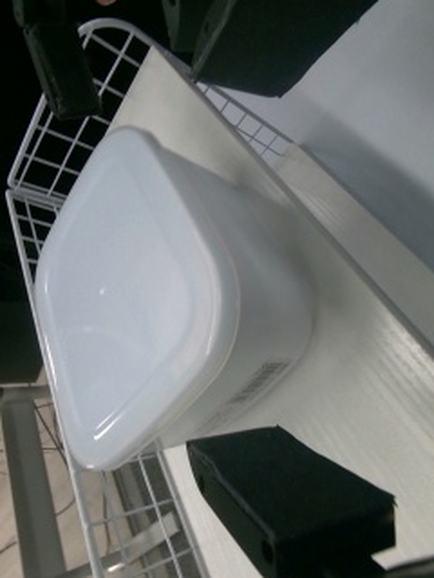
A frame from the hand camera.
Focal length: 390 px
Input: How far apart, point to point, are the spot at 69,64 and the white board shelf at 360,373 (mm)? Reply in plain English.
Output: That's roughly 193 mm.
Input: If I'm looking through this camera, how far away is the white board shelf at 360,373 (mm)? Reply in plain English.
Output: Roughly 149 mm from the viewpoint.
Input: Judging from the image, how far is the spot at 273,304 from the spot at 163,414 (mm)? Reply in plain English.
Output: Around 55 mm, point to point.
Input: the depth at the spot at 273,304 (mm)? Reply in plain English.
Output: Looks like 145 mm.
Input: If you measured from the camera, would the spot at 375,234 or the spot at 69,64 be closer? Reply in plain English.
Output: Should be the spot at 69,64.
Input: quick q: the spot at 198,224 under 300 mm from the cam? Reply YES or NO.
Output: YES.
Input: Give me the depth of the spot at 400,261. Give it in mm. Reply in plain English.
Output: About 327 mm.
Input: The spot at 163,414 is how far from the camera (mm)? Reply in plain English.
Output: Roughly 135 mm from the viewpoint.
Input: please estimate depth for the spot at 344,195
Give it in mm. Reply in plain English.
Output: The spot at 344,195 sits about 367 mm away.
